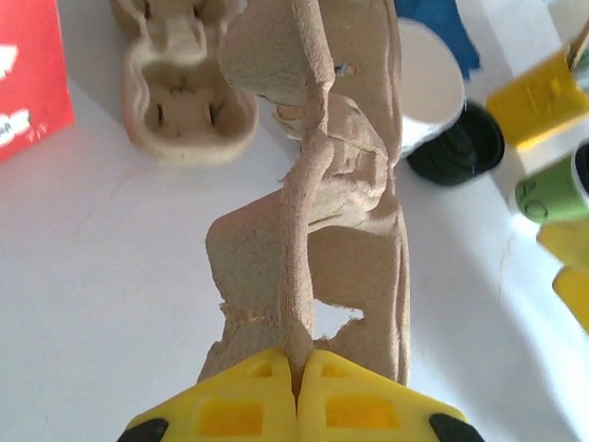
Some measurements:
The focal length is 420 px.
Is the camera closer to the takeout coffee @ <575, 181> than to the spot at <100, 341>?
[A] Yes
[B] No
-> B
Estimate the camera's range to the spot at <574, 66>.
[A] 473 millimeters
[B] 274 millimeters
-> A
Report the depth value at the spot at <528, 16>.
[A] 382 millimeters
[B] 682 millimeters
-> B
